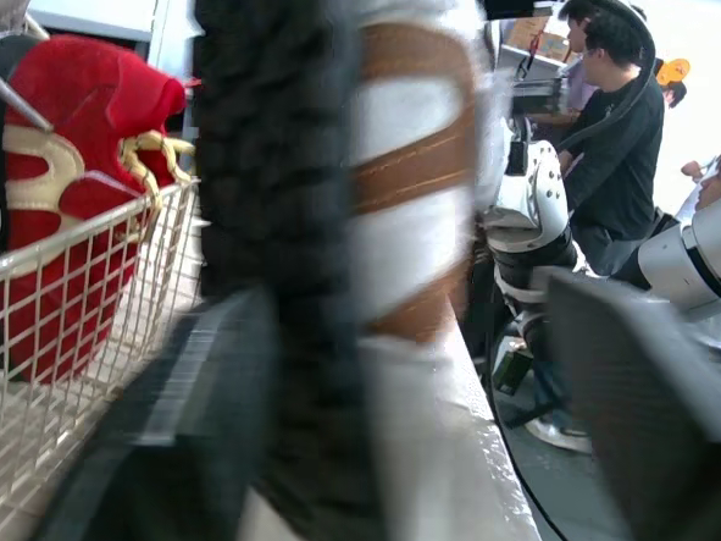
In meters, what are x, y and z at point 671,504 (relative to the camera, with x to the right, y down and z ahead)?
(0.043, 0.032, 0.066)

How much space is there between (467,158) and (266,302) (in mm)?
59

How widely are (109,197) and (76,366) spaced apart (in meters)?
0.112

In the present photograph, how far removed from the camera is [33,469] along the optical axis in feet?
0.756

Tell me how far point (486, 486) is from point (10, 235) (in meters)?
0.311

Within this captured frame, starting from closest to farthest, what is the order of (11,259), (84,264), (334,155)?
(334,155), (11,259), (84,264)

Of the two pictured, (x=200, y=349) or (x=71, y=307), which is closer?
(x=200, y=349)

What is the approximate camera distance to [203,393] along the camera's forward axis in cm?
6.2

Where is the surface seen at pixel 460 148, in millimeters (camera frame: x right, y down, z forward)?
(24, -29, 113)

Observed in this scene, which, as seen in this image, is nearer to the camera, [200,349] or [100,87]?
[200,349]

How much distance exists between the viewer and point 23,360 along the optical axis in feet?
0.732

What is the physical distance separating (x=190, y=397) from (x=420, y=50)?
8.6 cm

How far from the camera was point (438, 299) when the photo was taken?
113 mm

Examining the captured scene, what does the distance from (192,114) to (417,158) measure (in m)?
0.065

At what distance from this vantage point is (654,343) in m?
0.069

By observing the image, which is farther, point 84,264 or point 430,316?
point 84,264

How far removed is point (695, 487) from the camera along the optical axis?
6.2 centimetres

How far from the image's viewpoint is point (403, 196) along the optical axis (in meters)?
0.107

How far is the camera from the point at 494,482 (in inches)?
13.09

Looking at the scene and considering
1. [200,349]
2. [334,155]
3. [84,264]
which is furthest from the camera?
[84,264]

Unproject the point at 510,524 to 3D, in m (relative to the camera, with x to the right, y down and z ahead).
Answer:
(0.096, 0.162, 0.304)

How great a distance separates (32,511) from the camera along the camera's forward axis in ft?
0.697

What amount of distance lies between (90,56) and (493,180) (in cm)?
19.1
